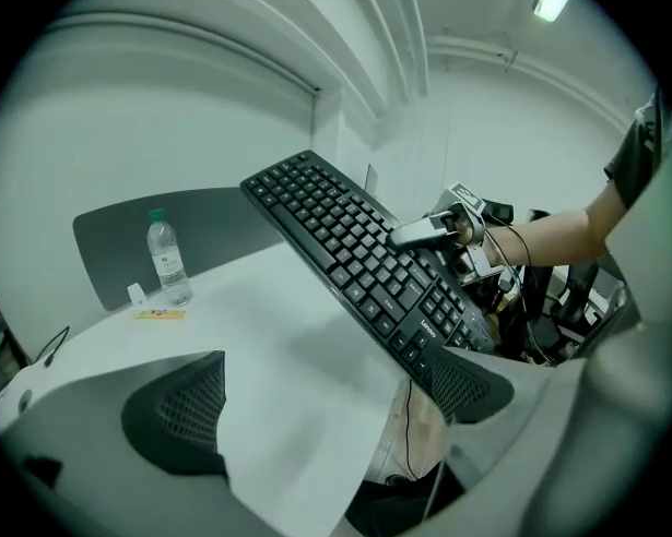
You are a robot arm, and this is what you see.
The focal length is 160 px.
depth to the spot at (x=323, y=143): 101.2 cm.
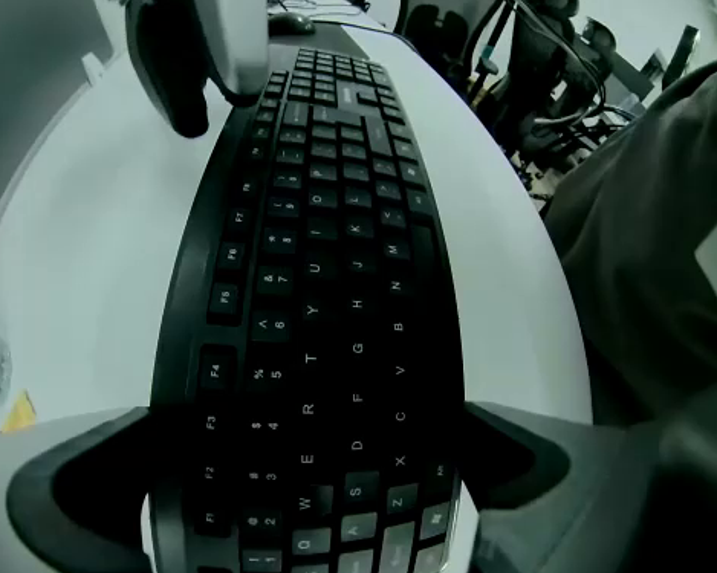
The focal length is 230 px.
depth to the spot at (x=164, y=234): 10.9 cm.
